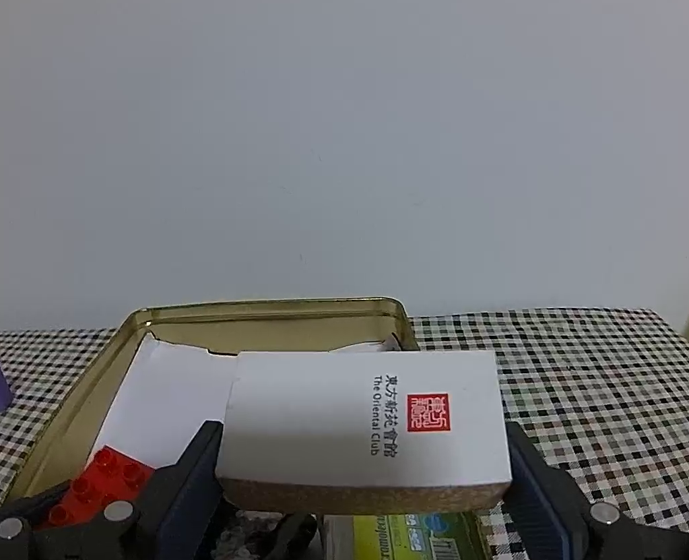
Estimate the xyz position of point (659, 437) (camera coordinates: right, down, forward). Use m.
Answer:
(0.224, 0.108, 0.218)

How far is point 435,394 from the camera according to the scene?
3.59 inches

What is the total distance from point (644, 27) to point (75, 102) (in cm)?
51.5

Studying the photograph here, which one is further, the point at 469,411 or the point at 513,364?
the point at 513,364

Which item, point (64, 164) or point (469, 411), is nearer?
point (469, 411)

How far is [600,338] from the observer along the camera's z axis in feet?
1.099

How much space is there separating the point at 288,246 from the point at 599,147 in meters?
0.294

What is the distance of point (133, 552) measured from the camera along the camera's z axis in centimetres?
5.9

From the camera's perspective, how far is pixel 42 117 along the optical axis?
11.18 inches

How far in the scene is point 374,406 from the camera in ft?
0.300

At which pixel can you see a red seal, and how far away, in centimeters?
(428,413), 8.9 centimeters

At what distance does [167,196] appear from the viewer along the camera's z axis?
0.325m

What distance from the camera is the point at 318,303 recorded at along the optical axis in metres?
0.283

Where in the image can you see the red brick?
[106, 483]

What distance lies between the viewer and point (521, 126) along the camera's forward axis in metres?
0.307

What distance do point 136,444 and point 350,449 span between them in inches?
7.43

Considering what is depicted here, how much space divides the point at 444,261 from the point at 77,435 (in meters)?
0.314

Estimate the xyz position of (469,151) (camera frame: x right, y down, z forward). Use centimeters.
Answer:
(10.0, -10.6, 31.7)

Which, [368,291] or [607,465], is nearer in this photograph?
[607,465]
